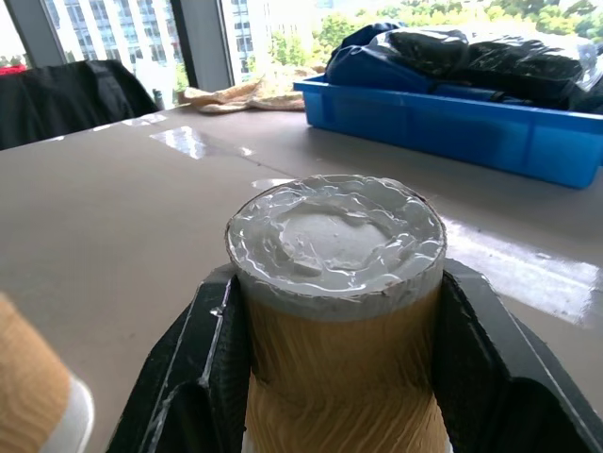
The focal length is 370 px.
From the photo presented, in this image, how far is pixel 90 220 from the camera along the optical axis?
0.32 metres

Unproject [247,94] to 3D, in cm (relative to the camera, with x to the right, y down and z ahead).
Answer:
(-9.2, -25.0, 68.0)

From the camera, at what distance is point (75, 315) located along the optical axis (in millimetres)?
219

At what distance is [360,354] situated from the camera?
0.07 meters

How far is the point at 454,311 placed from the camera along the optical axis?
71 mm

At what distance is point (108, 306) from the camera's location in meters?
0.22

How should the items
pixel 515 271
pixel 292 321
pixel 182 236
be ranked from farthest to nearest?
pixel 182 236 > pixel 515 271 > pixel 292 321

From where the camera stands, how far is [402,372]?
75mm

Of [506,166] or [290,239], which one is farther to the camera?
[506,166]

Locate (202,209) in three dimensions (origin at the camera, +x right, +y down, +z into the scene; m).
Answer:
(-0.082, -0.017, 0.318)

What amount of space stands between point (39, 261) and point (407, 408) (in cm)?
29.0

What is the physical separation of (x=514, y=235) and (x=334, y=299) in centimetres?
22.9

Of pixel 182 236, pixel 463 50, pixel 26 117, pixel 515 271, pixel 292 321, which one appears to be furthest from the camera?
pixel 26 117

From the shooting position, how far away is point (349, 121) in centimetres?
43.5

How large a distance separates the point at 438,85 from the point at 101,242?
0.34m

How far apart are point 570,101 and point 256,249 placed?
338 millimetres

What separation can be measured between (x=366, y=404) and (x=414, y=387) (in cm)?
1.1

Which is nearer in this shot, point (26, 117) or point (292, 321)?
point (292, 321)

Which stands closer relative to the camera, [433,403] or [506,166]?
[433,403]

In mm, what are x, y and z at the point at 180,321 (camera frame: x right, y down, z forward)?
(-22, 17, 70)

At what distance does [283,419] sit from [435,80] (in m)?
0.37

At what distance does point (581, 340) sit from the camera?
17.2cm

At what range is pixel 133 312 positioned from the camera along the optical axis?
21.7cm
